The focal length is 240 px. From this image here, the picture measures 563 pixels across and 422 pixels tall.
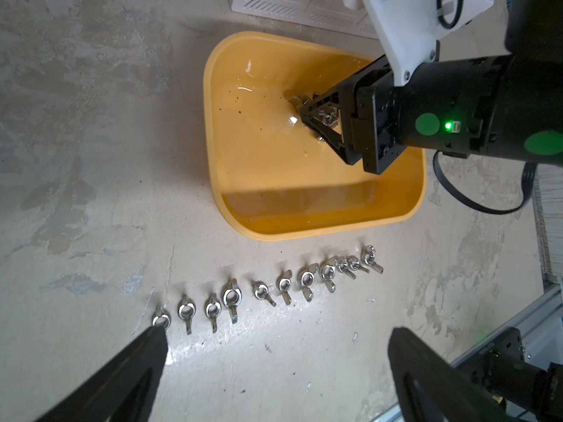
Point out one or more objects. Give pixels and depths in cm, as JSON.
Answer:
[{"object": "yellow storage box", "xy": [301, 204], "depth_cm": 27.7}]

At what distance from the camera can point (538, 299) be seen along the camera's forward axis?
509 millimetres

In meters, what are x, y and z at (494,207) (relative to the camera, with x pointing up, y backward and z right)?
(0.007, -0.446, 0.402)

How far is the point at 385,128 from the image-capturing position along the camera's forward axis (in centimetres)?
17.0

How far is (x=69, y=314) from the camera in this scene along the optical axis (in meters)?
0.192

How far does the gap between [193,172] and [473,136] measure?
0.222 m

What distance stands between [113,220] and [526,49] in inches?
11.36

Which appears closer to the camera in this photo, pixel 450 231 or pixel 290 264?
pixel 290 264

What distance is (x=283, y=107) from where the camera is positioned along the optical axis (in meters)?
0.271

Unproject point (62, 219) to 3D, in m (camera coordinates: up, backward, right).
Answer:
(-0.007, -0.192, -0.179)

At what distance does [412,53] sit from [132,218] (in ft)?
0.819

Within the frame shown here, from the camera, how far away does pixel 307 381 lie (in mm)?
279

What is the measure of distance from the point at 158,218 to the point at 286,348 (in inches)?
7.45

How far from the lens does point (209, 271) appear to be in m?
0.238

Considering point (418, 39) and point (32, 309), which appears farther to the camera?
point (32, 309)

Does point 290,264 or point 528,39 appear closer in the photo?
point 528,39

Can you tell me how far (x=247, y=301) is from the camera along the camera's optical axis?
25.3 cm

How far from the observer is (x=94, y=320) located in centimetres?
19.9
